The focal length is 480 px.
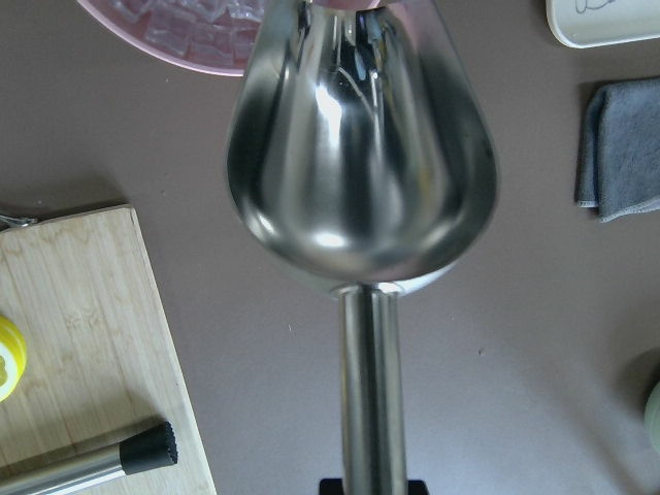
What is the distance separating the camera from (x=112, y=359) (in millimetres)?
349

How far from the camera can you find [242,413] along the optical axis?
0.405 meters

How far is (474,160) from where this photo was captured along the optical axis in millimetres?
118

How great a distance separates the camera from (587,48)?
1.385ft

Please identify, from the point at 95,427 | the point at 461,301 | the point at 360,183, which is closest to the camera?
the point at 360,183

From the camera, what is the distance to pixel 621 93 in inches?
16.77

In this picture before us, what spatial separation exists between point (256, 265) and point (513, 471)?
36.7cm

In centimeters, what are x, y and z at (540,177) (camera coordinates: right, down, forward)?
(19.3, -6.3, 43.8)

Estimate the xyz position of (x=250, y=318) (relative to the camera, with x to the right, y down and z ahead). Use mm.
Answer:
(-66, 59, 388)

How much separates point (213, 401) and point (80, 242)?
166 millimetres

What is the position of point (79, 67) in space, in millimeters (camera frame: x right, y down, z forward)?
(-167, -119, 316)

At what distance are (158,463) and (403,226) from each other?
12.63 inches

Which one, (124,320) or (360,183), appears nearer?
(360,183)

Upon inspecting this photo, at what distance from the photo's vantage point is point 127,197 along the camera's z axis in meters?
0.342

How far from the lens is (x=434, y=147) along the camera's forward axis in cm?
11.2

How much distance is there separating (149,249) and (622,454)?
0.572m

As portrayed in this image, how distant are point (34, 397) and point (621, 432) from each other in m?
0.595

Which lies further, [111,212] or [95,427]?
[95,427]

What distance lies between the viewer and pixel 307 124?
111mm

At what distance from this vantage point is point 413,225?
10.9 cm

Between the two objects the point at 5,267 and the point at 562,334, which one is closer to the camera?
the point at 5,267

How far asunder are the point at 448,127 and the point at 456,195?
1.7 centimetres

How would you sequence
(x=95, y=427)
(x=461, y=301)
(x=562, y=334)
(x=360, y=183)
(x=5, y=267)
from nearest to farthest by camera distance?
(x=360, y=183)
(x=5, y=267)
(x=95, y=427)
(x=461, y=301)
(x=562, y=334)
